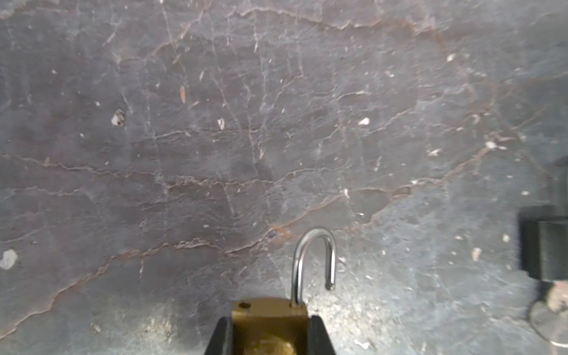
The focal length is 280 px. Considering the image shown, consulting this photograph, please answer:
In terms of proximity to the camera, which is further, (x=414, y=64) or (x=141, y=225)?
(x=414, y=64)

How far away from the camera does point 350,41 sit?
0.143m

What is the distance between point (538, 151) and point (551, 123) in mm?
17

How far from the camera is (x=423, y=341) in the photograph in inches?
5.86

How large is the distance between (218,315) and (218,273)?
0.018 m

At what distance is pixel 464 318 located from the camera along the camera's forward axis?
154mm

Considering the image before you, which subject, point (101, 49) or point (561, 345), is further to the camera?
point (561, 345)

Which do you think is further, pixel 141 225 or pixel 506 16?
pixel 506 16

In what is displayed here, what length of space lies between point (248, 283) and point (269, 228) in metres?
0.026

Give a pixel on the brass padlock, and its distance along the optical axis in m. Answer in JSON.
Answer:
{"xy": [269, 349], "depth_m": 0.077}

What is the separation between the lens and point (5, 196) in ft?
0.370

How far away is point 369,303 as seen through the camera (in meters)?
0.144

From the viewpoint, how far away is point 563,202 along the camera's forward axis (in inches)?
6.54

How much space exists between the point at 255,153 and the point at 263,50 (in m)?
0.047

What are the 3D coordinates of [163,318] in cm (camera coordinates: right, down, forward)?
(-5.5, 6.1, 12.5)

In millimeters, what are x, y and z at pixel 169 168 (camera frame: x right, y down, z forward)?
(-53, -4, 126)

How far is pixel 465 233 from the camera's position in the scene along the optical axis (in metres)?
0.154

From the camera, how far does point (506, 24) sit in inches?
6.30
